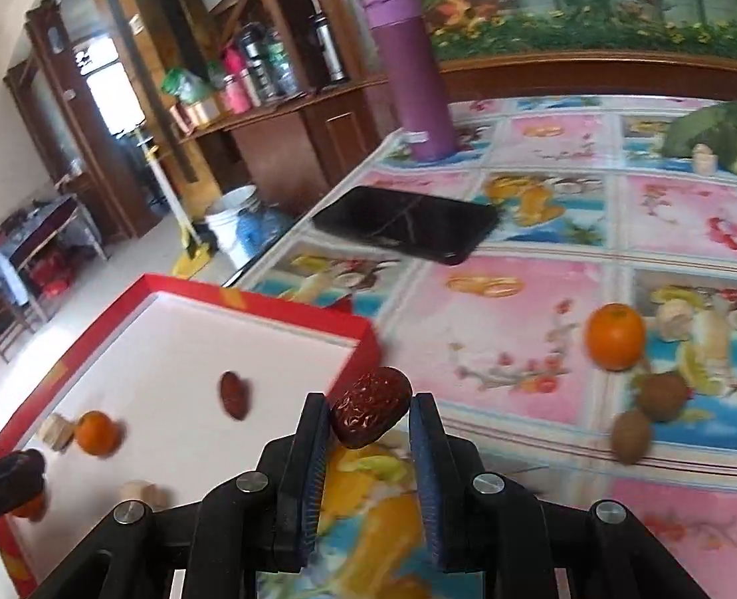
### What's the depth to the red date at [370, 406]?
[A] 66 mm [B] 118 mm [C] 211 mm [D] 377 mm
B

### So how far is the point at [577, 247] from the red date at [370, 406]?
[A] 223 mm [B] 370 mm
A

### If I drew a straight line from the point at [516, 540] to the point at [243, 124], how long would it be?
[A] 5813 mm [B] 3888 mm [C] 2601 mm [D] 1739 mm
D

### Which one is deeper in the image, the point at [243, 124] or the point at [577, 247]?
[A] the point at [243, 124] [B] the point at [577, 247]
A

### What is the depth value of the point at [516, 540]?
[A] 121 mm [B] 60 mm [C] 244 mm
B

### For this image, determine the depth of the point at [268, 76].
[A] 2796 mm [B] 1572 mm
B

